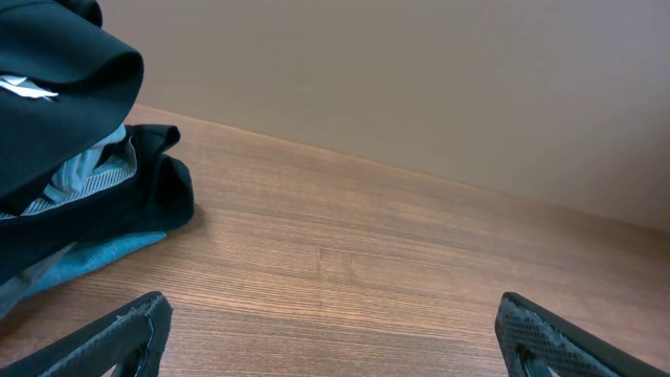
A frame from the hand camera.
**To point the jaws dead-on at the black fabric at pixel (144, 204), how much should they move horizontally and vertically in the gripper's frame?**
0.166 m left, then 0.070 m down

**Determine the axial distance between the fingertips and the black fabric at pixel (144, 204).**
approximately 0.188 m

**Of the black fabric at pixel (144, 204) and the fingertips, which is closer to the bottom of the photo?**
the fingertips

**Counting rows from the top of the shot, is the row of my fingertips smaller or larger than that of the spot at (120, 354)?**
smaller

